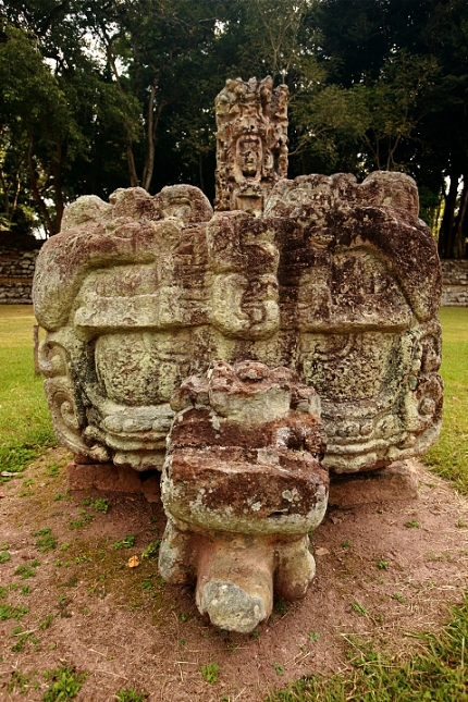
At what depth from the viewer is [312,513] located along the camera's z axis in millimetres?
1553

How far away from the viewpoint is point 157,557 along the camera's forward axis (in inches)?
85.2

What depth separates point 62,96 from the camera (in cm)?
1234

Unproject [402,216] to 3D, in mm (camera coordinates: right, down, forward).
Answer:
(808, -648, 2215)

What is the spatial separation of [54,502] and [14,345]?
6235 mm

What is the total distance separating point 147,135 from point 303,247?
1775 centimetres

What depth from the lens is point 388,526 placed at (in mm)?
2410

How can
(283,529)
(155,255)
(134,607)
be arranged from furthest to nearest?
1. (155,255)
2. (134,607)
3. (283,529)

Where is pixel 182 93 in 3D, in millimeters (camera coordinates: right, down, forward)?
(-2009, -10026, 17922)

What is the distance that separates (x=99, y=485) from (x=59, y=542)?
477mm

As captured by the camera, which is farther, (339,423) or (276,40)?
(276,40)

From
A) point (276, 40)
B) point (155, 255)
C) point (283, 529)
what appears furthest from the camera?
point (276, 40)

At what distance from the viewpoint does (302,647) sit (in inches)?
65.1

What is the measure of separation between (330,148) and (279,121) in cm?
852

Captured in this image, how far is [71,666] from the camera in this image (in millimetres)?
1598

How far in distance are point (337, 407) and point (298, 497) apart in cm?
75

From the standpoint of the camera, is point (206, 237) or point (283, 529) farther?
point (206, 237)

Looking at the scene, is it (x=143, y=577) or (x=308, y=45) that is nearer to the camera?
(x=143, y=577)

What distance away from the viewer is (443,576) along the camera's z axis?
2.02 metres

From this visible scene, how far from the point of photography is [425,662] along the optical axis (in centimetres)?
156

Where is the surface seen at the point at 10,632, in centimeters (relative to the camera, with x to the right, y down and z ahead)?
(-85, 107, 175)

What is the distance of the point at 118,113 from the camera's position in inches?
560

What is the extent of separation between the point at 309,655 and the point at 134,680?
1.98 feet
